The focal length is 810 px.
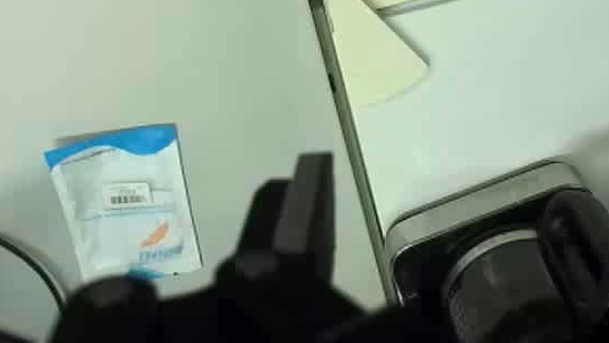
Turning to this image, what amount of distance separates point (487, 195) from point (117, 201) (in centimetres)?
42.4

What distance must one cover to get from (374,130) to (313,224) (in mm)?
632

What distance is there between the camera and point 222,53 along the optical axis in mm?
861

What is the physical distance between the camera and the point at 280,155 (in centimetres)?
93.5

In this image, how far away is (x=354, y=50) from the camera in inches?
27.12

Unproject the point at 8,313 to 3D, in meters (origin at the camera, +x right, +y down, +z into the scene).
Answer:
(-0.347, 0.166, 1.038)

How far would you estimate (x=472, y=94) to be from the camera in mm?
743

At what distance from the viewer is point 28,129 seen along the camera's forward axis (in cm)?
90.1

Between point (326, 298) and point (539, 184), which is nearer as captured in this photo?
point (326, 298)

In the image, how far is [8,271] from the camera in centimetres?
100.5

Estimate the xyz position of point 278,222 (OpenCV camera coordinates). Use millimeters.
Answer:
(-4, 8, 135)

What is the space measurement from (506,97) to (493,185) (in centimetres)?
9.8

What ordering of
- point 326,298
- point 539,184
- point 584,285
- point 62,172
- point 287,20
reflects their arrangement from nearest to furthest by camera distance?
point 326,298 < point 584,285 < point 539,184 < point 287,20 < point 62,172

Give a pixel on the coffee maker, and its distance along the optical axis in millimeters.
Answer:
(493, 194), 782 millimeters

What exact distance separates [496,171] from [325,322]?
2.338 ft

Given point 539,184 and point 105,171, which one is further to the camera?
point 105,171

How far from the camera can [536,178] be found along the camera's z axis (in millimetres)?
777

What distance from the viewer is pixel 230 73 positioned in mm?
875
